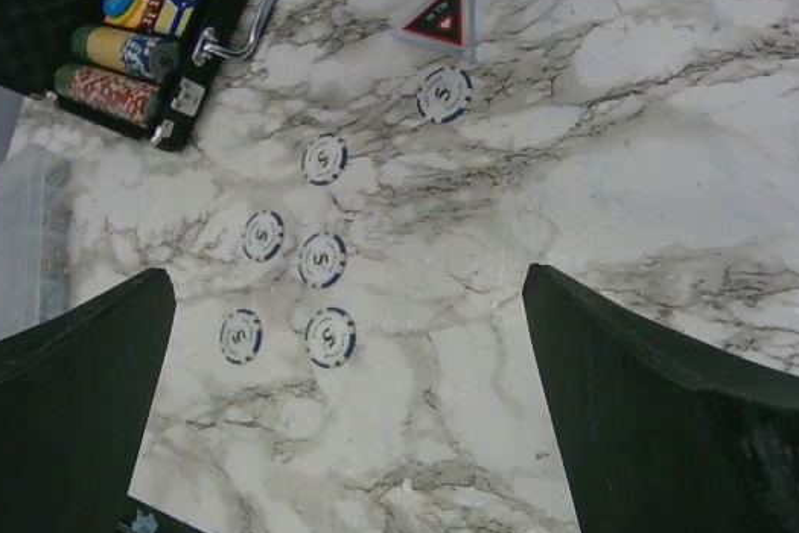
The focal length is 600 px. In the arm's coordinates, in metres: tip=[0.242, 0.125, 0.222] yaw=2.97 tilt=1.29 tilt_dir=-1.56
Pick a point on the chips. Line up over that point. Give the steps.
Chips: at (324, 261)
Where the gripper would land: (580, 356)
Gap right in the image ~ -0.163 m
Gap up in the image ~ 0.076 m
Image right, in the arm's axes = (cos(yaw), sin(yaw)) = (cos(2.97), sin(2.97)) = (-0.985, 0.171)
Image up, in the arm's axes = (-sin(yaw), cos(yaw)) = (-0.171, -0.985)
Move = gap right * image right + gap up * image up = -0.163 * (-0.985, 0.171) + 0.076 * (-0.171, -0.985) = (0.148, -0.103) m
New position = tip + move = (0.242, 0.125) + (0.148, -0.103) = (0.390, 0.022) m
Distance to move = sqrt(0.148**2 + (-0.103)**2) = 0.180 m
Lined up before the move (within 0.02 m)? 0.180 >= 0.02, so no
